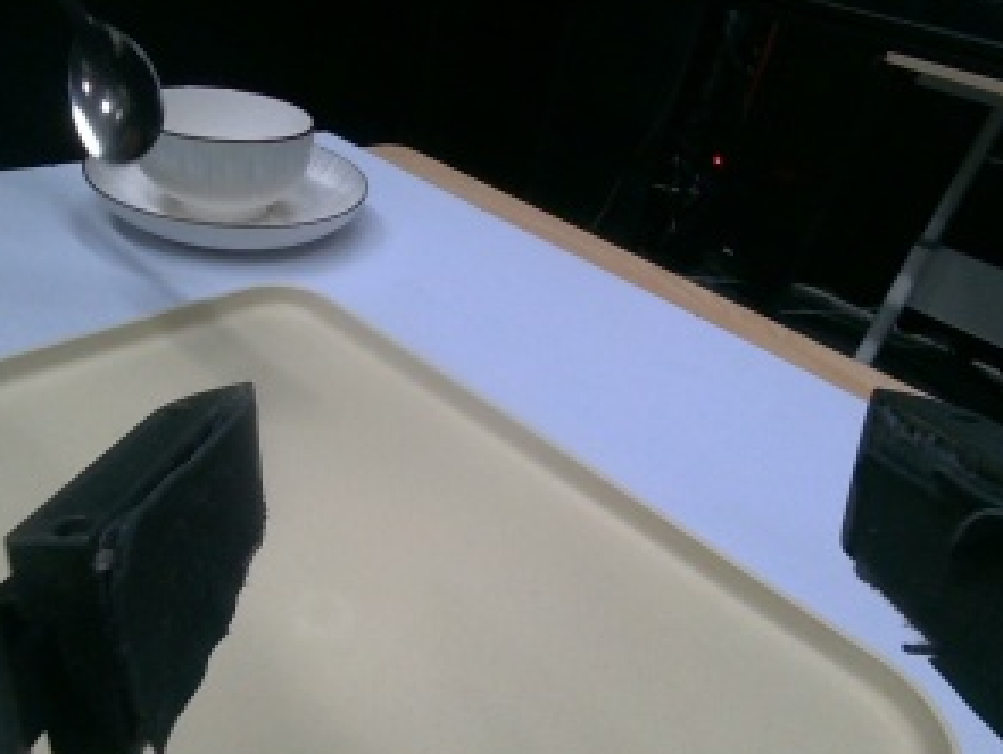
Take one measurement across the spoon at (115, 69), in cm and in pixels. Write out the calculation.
Actual size ≈ 3.3 cm
Edge pixels: (67, 76), (152, 65)
Size in the image = √((152 - 67)² + (76 - 65)²) = 86 px
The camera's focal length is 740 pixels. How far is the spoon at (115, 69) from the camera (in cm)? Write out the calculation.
Distance = focal length · actual size / size in the image = 740 · 3.3 / 86 = 28.4 cm
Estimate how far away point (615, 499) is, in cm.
32.6
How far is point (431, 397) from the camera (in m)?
0.374
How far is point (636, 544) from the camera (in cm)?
31.5
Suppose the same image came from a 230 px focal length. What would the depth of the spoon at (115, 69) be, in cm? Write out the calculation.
Distance = focal length · actual size / size in the image = 230 · 3.3 / 86 = 8.8 cm
